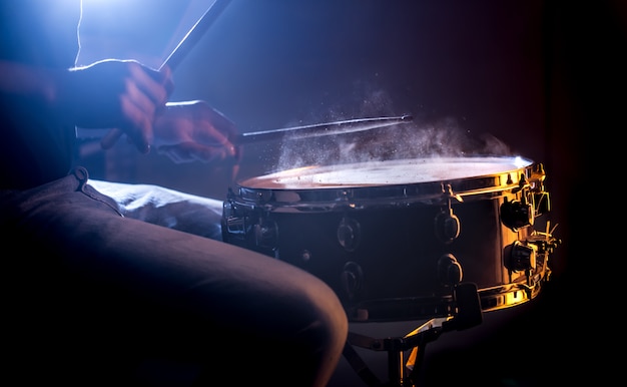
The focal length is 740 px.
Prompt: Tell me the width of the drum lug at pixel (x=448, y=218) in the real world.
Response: 2.5 cm.

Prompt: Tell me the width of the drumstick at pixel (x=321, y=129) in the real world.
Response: 1.6 cm.

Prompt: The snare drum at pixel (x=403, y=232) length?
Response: 36.8 cm.

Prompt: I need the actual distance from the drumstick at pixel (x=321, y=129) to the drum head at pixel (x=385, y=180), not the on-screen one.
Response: 13.3 cm.

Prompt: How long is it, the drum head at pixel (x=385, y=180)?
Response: 34.4 cm.

